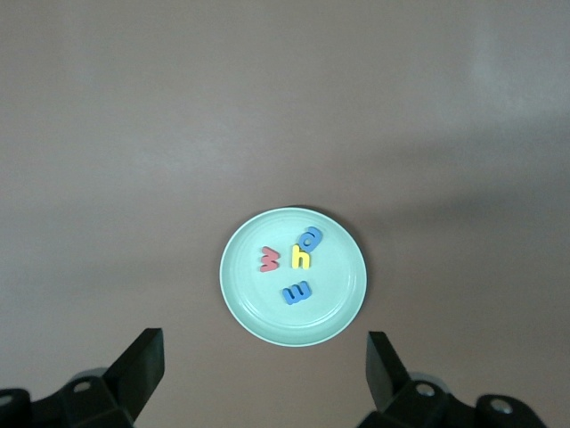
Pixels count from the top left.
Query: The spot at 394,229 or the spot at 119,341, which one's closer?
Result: The spot at 394,229.
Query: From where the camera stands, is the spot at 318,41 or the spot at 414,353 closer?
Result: The spot at 318,41.
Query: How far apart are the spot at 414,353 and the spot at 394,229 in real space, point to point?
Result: Approximately 18.8 cm.
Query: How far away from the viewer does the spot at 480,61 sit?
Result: Approximately 42.1 cm.
